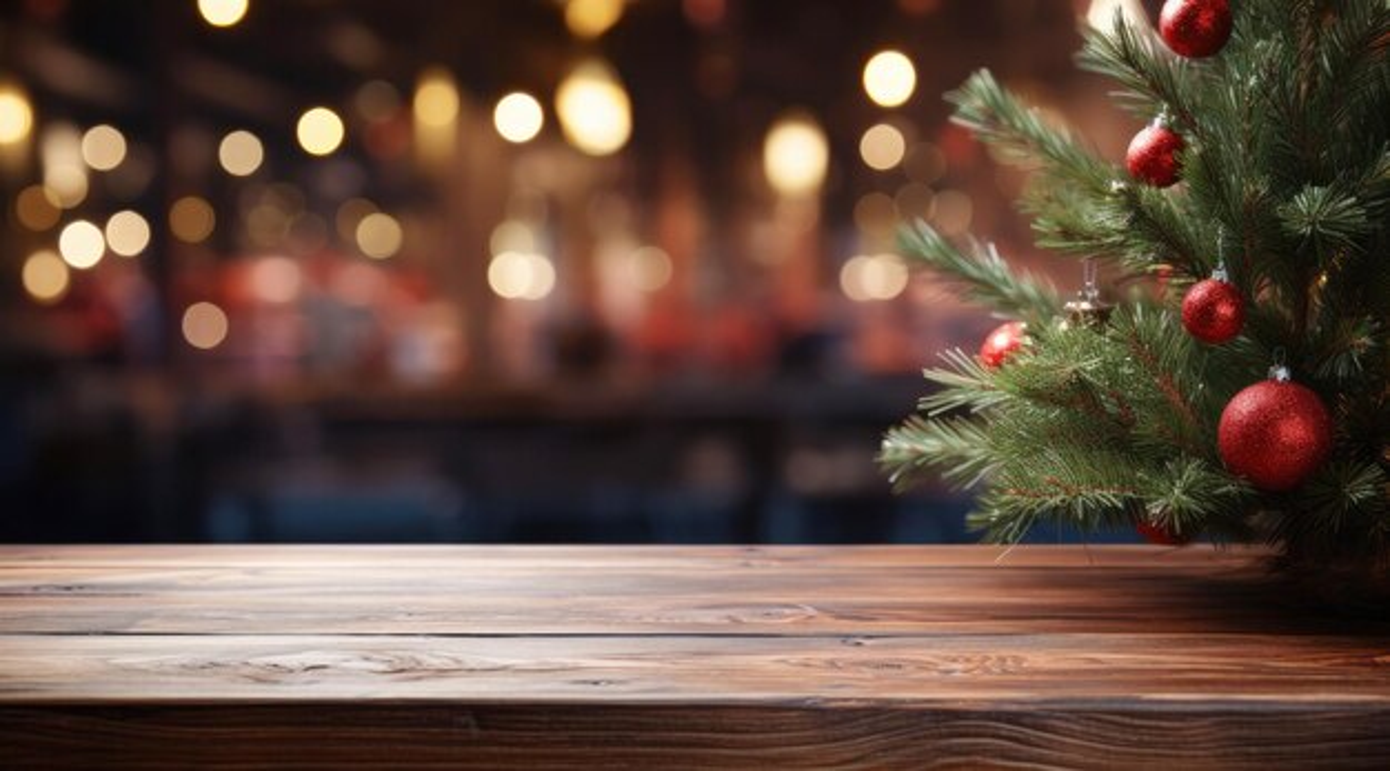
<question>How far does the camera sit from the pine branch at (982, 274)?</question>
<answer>126.7 centimeters</answer>
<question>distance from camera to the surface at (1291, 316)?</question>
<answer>114.1 centimeters</answer>
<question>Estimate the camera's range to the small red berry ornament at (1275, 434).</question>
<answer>107.2 centimeters</answer>
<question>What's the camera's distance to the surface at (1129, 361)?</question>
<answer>114.6 centimeters</answer>
